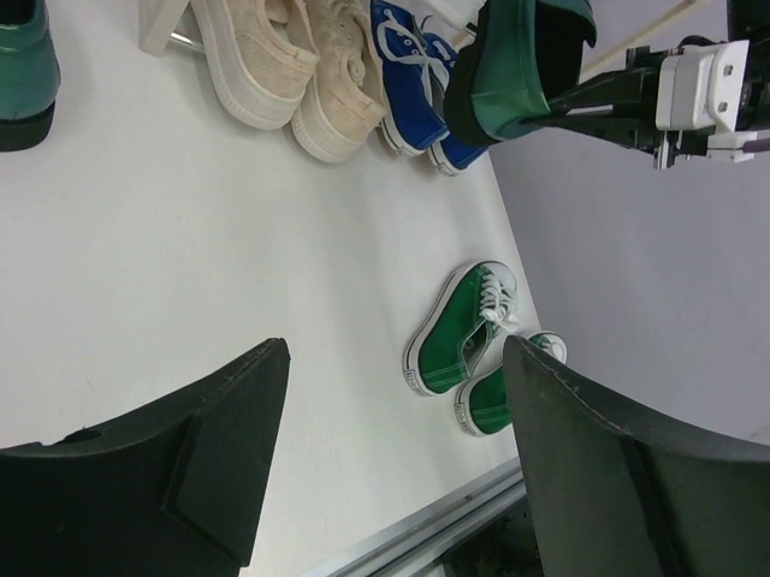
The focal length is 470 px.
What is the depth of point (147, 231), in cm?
38.2
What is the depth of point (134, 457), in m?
0.064
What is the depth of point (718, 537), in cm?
5.4
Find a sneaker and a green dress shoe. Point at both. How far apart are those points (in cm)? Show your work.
Sneaker: at (474, 309), depth ≈ 57.2 cm
Green dress shoe: at (522, 60), depth ≈ 39.7 cm
Gap across the image ≈ 21.9 cm
Depth gap = 57.2 − 39.7 = 17.5 cm
Straight-line distance = √(gap across the image² + depth gap²) = √(21.9² + 17.5²) = 28.0 cm
